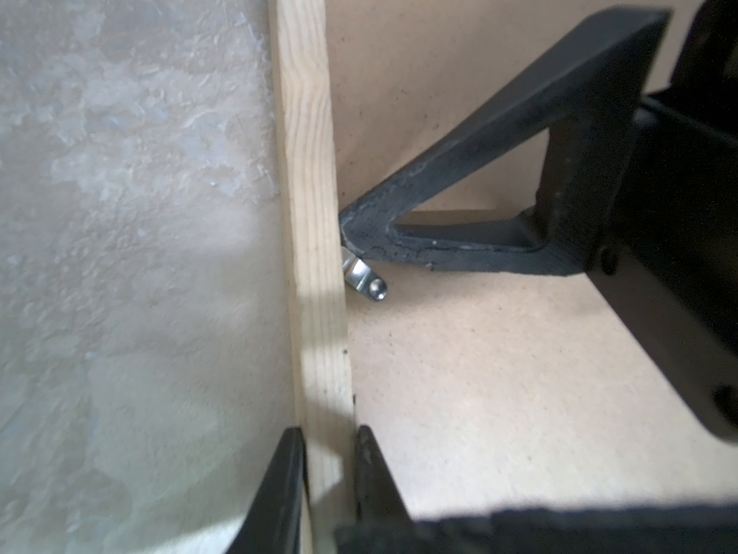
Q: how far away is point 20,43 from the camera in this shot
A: 7.3 centimetres
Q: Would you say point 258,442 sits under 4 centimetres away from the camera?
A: no
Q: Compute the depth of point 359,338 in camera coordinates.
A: 10.8 centimetres
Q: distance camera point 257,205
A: 9.7 centimetres
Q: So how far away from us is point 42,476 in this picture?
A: 7.6 centimetres
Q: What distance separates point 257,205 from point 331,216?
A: 2.5 centimetres
